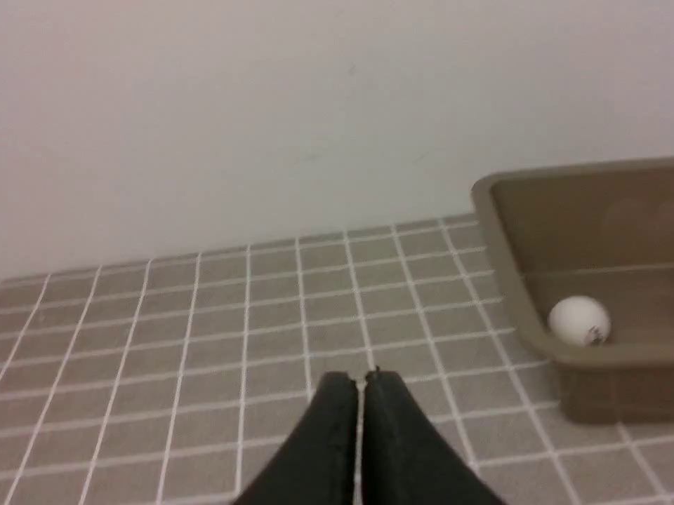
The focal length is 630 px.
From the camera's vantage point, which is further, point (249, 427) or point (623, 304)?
point (623, 304)

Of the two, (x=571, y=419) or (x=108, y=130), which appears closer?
(x=571, y=419)

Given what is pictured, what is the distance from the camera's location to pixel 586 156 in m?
0.608

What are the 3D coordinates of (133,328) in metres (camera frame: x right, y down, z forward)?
(-0.166, 0.062, 0.519)

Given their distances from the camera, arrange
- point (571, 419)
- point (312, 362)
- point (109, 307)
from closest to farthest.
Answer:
point (571, 419), point (312, 362), point (109, 307)

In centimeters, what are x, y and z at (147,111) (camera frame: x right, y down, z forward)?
(-15.6, -11.7, 52.9)

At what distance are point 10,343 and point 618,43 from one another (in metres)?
0.565

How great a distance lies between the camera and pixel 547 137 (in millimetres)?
593

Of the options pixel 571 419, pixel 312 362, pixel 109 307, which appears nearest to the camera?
pixel 571 419

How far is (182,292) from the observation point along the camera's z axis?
558 mm

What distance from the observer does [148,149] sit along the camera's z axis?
548 mm

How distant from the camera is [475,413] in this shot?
1.364ft

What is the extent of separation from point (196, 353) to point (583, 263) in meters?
0.323

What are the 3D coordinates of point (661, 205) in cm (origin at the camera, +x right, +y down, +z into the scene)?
(26.0, -3.8, 50.7)

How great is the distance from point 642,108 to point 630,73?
0.040 m

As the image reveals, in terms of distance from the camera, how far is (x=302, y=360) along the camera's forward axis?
18.58 inches

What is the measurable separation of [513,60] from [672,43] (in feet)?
0.474

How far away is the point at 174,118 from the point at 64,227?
15.0 centimetres

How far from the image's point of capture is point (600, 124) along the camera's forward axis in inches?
23.32

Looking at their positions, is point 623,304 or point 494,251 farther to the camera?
point 623,304

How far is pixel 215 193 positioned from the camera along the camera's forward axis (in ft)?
1.907

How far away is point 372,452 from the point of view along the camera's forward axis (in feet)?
0.318

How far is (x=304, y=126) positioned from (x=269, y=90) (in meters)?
0.044
